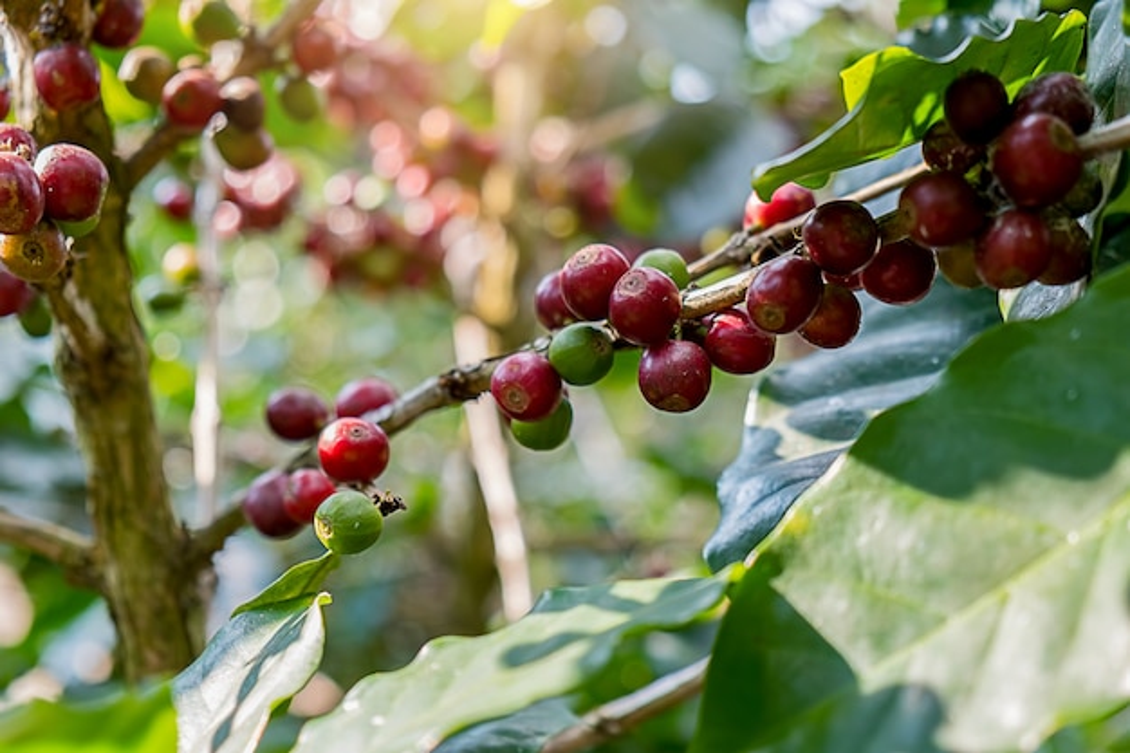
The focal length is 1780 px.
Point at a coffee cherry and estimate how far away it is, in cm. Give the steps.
Pixel: (1037, 159)
Endpoints: (1022, 206), (1051, 116)
Apparent size = √((1051 − 1022)² + (206 − 116)²) = 95 px
True size ≈ 1.5 cm
Depth = focal length × true size ÷ apparent size = 1780 × 1.5 ÷ 95 = 28.1 cm
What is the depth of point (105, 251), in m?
0.378
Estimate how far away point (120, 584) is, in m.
0.399
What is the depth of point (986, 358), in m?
0.268
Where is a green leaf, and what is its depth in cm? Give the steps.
Pixel: (917, 94)
Endpoints: (755, 177), (1083, 18)
Apparent size = √((1083 − 755)² + (177 − 18)²) = 365 px
True size ≈ 6.2 cm
Depth = focal length × true size ÷ apparent size = 1780 × 6.2 ÷ 365 = 30.2 cm
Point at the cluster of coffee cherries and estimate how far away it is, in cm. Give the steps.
Pixel: (336, 468)
Endpoints: (318, 537), (351, 381)
Apparent size = √((351 − 318)² + (537 − 381)²) = 159 px
True size ≈ 3.2 cm
Depth = focal length × true size ÷ apparent size = 1780 × 3.2 ÷ 159 = 35.8 cm
